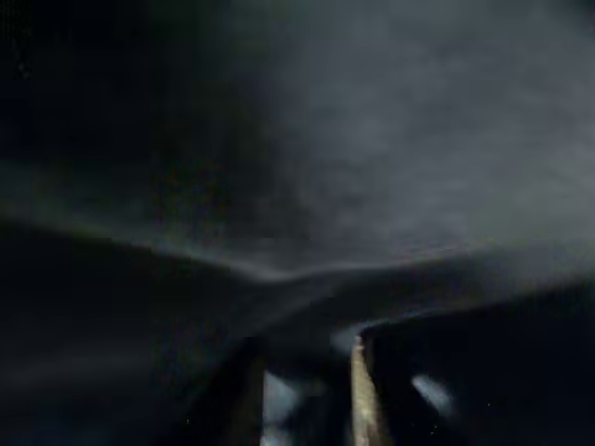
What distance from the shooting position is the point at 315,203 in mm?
108

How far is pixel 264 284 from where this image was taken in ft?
0.38

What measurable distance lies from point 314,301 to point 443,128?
5.6 centimetres

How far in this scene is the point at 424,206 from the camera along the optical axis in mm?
96

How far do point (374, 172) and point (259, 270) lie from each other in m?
0.04

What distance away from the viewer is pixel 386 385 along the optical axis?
7.1cm

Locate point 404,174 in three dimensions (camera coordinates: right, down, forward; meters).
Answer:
(0.026, -0.012, 0.097)

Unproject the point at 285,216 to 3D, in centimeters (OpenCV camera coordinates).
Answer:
(-0.3, -0.2, 11.0)

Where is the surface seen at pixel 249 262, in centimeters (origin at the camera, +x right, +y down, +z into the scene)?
(-1.4, 1.1, 11.6)

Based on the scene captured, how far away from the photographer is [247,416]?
7.4 cm

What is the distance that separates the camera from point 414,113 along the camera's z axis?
0.306ft

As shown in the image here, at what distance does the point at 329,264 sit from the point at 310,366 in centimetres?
2.7

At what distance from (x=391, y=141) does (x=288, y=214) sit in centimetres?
3.3

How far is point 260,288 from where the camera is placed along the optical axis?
116mm

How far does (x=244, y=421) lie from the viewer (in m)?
0.07

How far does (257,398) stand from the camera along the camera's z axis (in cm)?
8.5
